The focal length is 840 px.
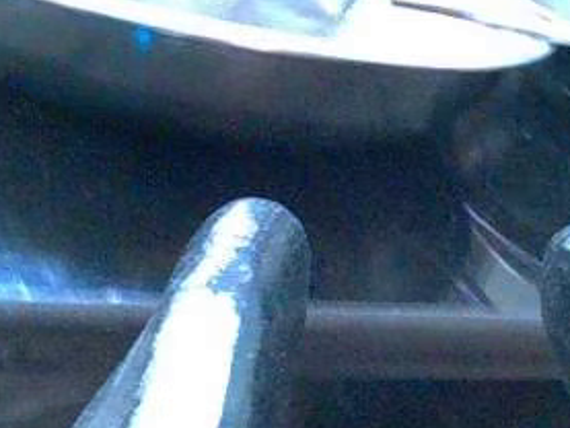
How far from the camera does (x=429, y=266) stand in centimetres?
17.8

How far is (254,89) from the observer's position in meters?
0.17

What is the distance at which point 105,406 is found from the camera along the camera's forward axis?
0.06 meters

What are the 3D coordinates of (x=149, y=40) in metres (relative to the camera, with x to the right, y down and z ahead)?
(-0.026, -0.034, 0.160)

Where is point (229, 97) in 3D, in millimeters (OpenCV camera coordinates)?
(-11, -24, 170)

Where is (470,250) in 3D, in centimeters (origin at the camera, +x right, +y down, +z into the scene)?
(4.3, 0.8, 19.0)

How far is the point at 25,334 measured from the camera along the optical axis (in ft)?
0.45

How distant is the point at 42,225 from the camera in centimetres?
15.5

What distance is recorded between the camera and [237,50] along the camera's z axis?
0.16 m

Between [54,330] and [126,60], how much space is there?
0.190ft

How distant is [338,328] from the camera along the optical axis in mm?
155

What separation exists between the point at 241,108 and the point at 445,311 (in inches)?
2.32

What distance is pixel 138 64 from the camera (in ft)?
0.55

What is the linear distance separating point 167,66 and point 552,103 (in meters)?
0.16

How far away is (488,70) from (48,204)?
9.7cm

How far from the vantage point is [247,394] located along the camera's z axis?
63mm
